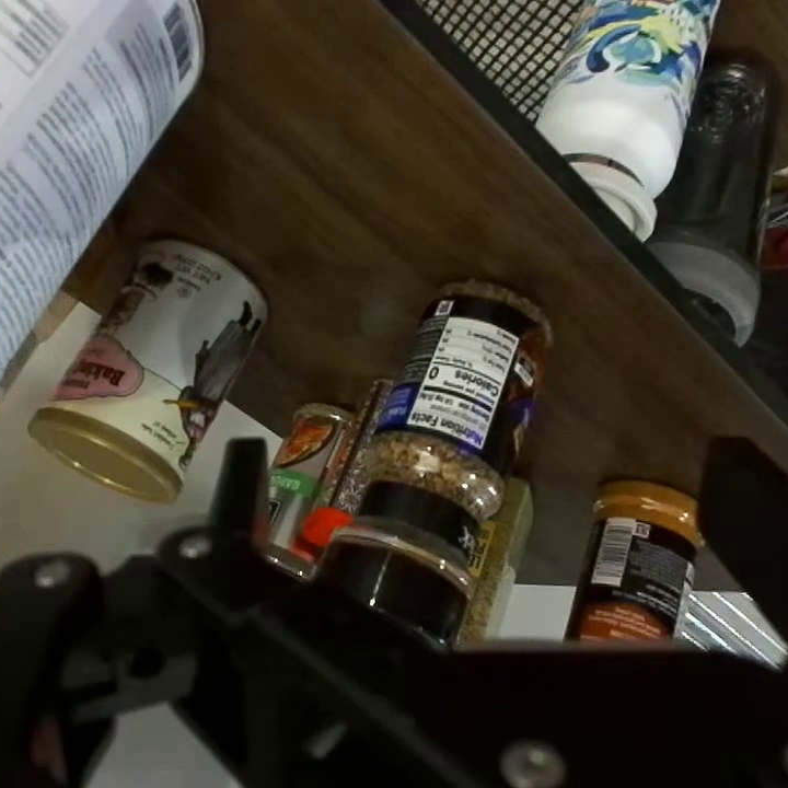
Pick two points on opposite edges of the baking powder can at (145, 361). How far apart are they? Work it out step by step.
Actual size: about 6.2 cm
Edge pixels: (95, 328), (218, 409)
Apparent size = sqrt((218 - 95)^2 + (409 - 328)^2) = 147 px
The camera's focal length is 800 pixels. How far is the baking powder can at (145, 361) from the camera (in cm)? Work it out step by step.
Depth = focal length * actual size / apparent size = 800 * 6.2 / 147 = 33.7 cm
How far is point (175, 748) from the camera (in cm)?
56.5
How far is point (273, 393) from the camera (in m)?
0.468
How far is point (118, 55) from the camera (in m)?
0.214
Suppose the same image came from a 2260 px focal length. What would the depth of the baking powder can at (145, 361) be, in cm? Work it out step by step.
Depth = focal length * actual size / apparent size = 2260 * 6.2 / 147 = 95.3 cm
